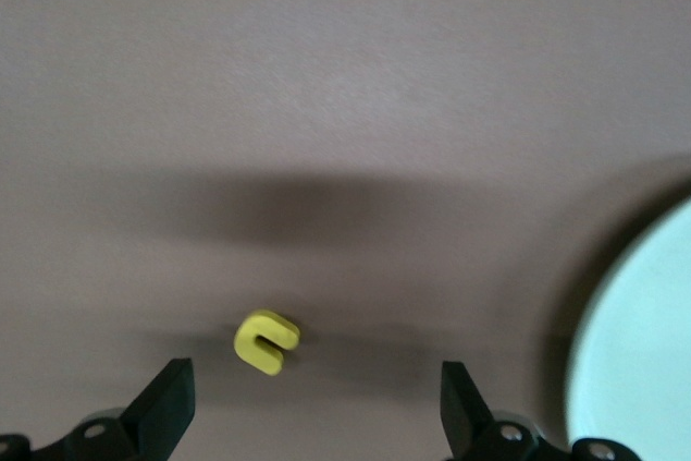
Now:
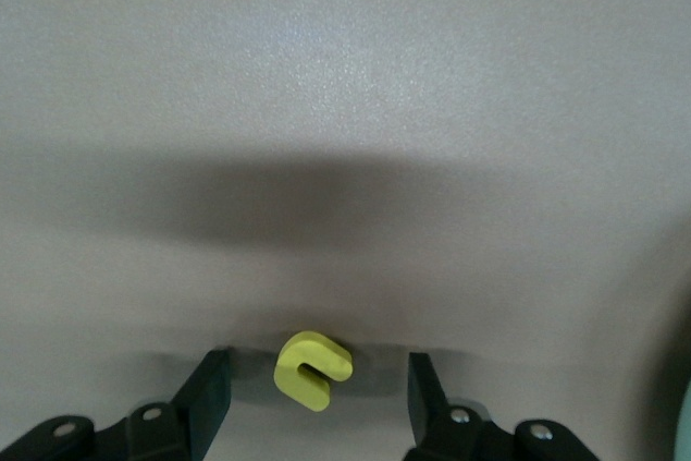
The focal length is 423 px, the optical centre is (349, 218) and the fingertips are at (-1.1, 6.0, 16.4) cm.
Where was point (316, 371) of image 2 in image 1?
[269, 341]
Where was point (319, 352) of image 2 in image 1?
[270, 326]
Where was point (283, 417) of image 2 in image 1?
[245, 381]
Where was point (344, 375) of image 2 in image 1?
[292, 345]
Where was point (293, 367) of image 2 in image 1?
[250, 338]
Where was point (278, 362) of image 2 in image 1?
[237, 334]
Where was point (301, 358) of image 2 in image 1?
[256, 330]
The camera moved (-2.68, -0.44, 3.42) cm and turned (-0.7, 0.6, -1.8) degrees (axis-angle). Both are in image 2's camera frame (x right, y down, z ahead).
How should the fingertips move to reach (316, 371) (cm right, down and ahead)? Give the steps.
Same point in image 1: (269, 341)
Lens distortion: small
Corrected for the turn = (269, 341) rotated by (0.7, -0.6, 1.8) degrees = (261, 333)
Parallax in x = 261 - 316 = -55 px
Pixels from centre = 261 - 349 = -88 px
Depth = (focal length * move right - pixels from centre * move ahead) / parallax = (423 * (-2.68) - (-88) * 3.42) / (-55) = (-1133.64 - (-300.96)) / (-55) = -832.68 / (-55) = 15.1 cm
Right of the camera = (x - centre x) * depth / focal length = (316 - 349) * 15.1 / 423 = -1.2 cm
Down from the camera = (y - centre y) * depth / focal length = (371 - 218) * 15.1 / 423 = 5.5 cm
From the fingertips = (right, down, depth) - fingertips = (-1.2, 5.5, 15.1) - (-1.1, 6.0, 16.4) = (-0.1, -0.5, -1.3) cm
Between the fingers? yes
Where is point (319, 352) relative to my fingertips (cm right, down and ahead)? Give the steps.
Same point in image 1: (270, 326)
Lens distortion: small
Corrected for the turn = (270, 326) rotated by (0.7, -0.6, 1.8) degrees = (262, 318)
Parallax in x = 262 - 319 = -57 px
Pixels from centre = 262 - 349 = -87 px
Depth = (focal length * move right - pixels from centre * move ahead) / parallax = (423 * (-2.68) - (-87) * 3.42) / (-57) = (-1133.64 - (-297.54)) / (-57) = -836.1 / (-57) = 14.7 cm
Right of the camera = (x - centre x) * depth / focal length = (319 - 349) * 14.7 / 423 = -1.0 cm
Down from the camera = (y - centre y) * depth / focal length = (352 - 218) * 14.7 / 423 = 4.7 cm
From the fingertips = (right, down, depth) - fingertips = (-1.0, 4.7, 14.7) - (-1.1, 6.0, 16.4) = (0.1, -1.3, -1.7) cm
Between the fingers? maybe
